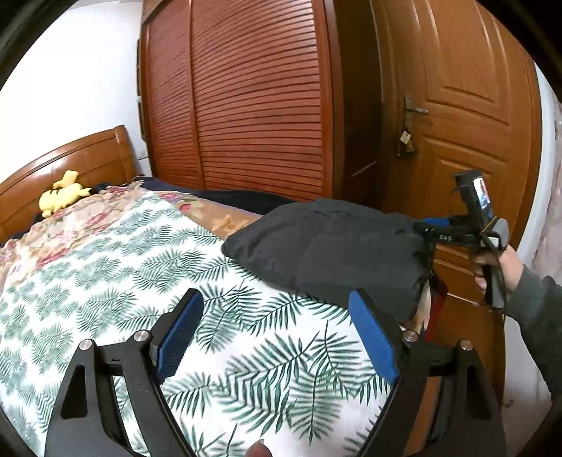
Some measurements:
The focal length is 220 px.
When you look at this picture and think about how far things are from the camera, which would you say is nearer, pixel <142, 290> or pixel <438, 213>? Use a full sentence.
In this photo, of pixel <142, 290> and pixel <438, 213>, the one closer to the camera is pixel <142, 290>.

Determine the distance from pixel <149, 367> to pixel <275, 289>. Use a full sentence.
The 3D distance between pixel <149, 367> and pixel <275, 289> comes to 13.5 inches.

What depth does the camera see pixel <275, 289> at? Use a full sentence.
The picture puts pixel <275, 289> at a depth of 15.5 inches.

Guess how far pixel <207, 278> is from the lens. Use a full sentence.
The distance from the camera to pixel <207, 278> is 17.7 inches.

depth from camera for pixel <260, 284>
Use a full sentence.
Relative to the camera, pixel <260, 284> sits at a depth of 16.2 inches.

